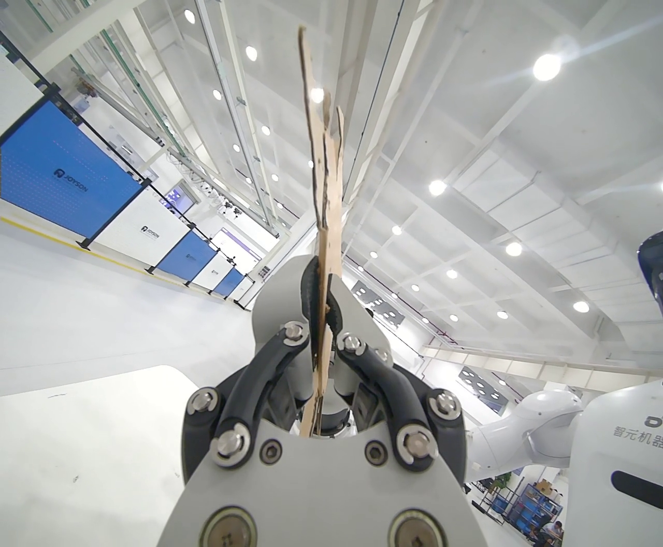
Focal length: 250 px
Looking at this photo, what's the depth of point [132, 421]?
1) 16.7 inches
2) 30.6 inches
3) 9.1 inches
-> 1
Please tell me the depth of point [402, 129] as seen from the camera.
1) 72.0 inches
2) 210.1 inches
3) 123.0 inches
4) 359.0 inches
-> 3
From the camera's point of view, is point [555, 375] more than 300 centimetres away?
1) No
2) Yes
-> 2
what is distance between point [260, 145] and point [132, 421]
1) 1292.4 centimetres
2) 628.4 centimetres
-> 2
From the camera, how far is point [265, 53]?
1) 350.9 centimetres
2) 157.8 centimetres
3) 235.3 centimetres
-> 1
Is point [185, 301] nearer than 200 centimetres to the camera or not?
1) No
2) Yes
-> 1
